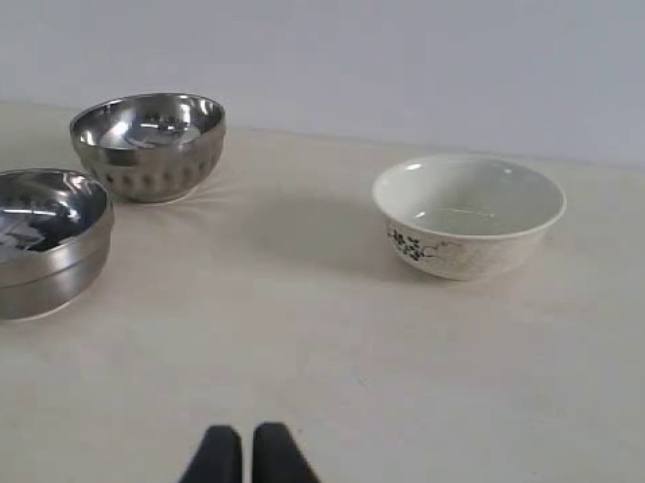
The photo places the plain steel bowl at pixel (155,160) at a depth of 536 mm.
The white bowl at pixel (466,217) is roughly 107 mm across.
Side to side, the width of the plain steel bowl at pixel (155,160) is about 121 mm.
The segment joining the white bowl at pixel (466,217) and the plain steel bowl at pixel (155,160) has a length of 249 mm.
